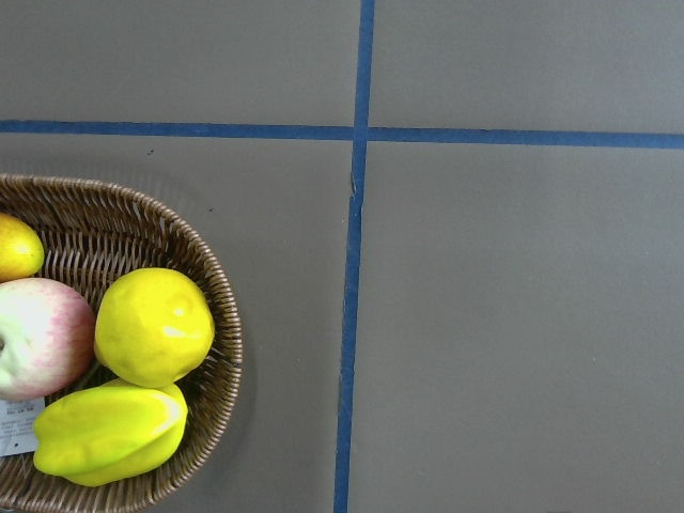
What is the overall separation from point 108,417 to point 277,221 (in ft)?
0.555

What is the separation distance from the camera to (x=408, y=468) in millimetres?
356

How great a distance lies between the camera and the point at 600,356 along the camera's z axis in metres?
0.343

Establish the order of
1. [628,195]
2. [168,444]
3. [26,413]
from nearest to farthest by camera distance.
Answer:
[168,444] < [628,195] < [26,413]

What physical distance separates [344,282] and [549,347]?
151mm

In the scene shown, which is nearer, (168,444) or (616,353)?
(168,444)

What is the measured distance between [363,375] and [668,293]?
0.715 ft

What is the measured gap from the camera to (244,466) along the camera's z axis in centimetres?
36.6

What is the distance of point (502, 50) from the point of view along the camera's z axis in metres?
0.347

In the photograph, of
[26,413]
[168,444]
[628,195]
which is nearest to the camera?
[168,444]

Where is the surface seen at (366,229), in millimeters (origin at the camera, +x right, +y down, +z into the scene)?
(16, -19, 358)

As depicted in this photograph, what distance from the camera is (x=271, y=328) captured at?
364mm

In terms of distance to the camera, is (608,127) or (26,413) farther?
(26,413)

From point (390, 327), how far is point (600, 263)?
0.152 meters

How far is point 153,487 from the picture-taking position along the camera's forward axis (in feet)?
1.078

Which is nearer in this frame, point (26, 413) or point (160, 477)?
point (160, 477)

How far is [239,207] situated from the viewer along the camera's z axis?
0.367 metres

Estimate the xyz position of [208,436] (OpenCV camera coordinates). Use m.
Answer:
(-0.089, 0.120, 0.325)

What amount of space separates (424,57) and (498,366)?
22.6cm

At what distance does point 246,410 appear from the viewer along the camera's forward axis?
1.200 ft

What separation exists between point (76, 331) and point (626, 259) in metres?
0.376

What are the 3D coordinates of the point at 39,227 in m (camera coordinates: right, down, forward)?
(-0.229, -0.021, 0.371)

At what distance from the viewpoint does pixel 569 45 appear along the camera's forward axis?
1.123ft
